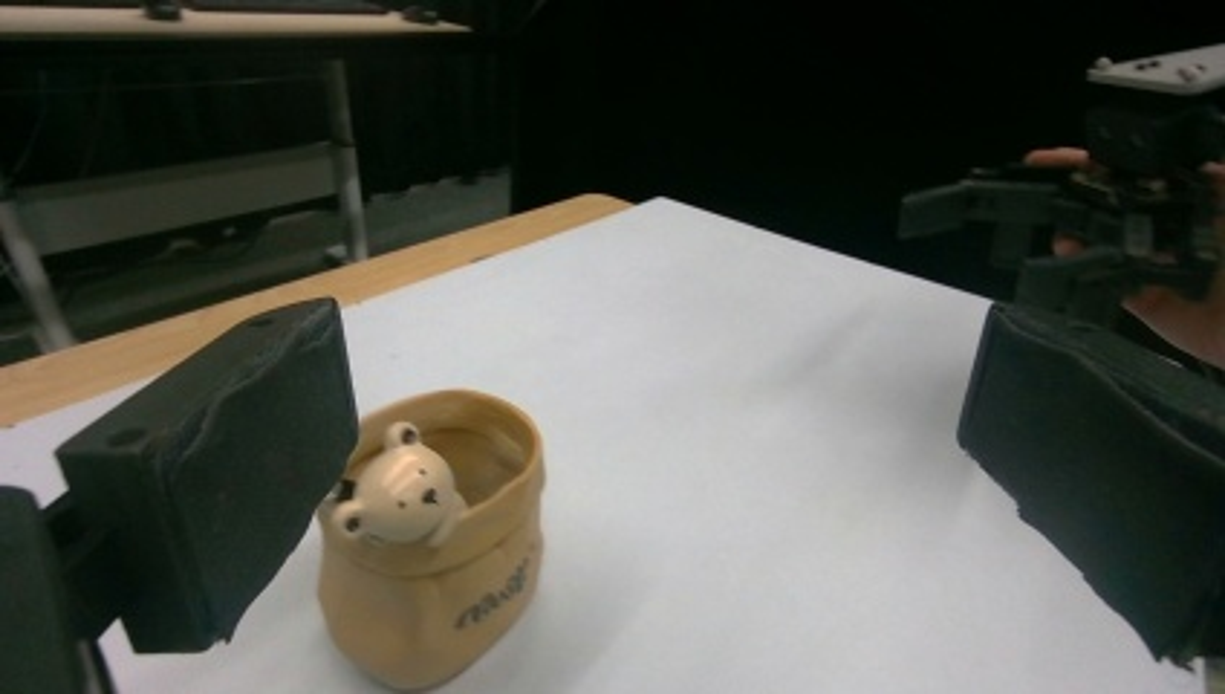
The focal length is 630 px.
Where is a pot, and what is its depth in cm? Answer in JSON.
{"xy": [437, 565], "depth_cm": 19.7}
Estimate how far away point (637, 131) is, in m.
1.316
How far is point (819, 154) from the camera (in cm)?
103.1
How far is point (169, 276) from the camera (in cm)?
184.7
